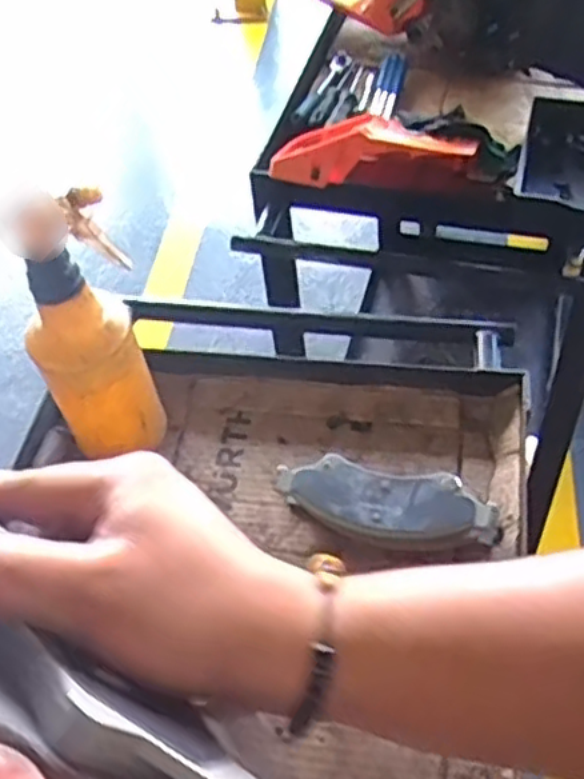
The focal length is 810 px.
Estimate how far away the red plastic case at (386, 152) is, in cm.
94.7
